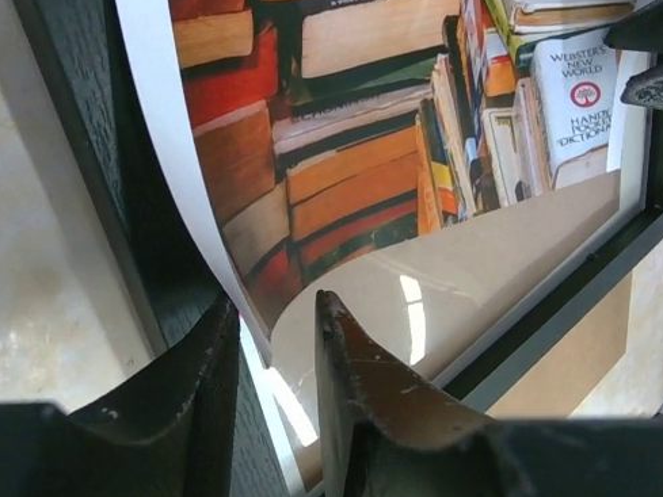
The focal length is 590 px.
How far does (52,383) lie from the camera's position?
0.509 ft

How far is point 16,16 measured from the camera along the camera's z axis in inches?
4.88

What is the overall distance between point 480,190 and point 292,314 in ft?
0.357

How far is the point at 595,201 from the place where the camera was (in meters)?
0.343

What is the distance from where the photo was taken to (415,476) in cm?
5.0

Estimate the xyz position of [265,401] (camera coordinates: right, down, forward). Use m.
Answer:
(-0.024, 0.054, 0.209)

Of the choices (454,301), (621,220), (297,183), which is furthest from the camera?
(621,220)

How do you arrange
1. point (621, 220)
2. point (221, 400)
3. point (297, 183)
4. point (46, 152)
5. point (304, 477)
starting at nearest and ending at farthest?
1. point (221, 400)
2. point (46, 152)
3. point (297, 183)
4. point (304, 477)
5. point (621, 220)

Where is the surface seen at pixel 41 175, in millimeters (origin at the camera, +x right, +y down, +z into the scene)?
(-71, -18, 137)

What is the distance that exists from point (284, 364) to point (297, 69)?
10.2 cm

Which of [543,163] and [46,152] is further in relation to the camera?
[543,163]

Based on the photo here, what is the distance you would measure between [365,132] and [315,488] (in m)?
0.142

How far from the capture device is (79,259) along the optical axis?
0.493 feet

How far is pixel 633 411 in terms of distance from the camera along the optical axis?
502 millimetres

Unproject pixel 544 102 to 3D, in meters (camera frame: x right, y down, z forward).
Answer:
(0.098, -0.068, 0.278)

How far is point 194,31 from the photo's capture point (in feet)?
0.483

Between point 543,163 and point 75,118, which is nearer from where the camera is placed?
point 75,118

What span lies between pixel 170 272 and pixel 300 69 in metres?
0.074

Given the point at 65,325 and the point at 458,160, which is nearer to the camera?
the point at 65,325

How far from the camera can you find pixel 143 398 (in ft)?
0.268

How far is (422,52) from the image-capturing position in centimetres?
21.3

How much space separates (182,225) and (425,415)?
9.0 centimetres

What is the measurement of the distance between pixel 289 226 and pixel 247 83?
0.050 metres
